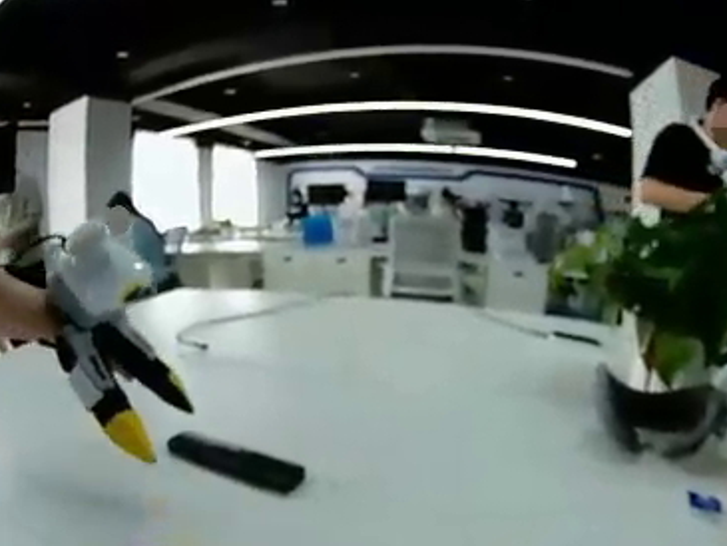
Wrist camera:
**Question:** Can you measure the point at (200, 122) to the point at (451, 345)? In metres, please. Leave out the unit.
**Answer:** 5.24

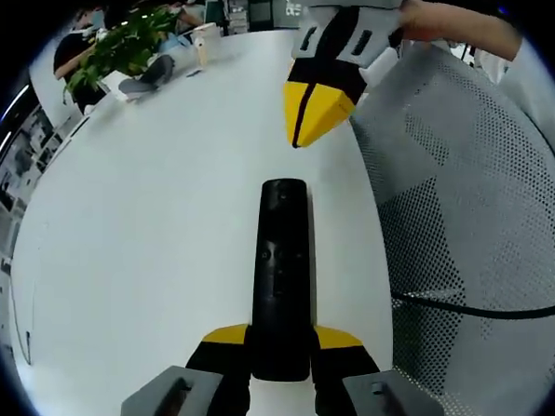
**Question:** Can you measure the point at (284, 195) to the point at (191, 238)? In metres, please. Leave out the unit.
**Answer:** 0.09

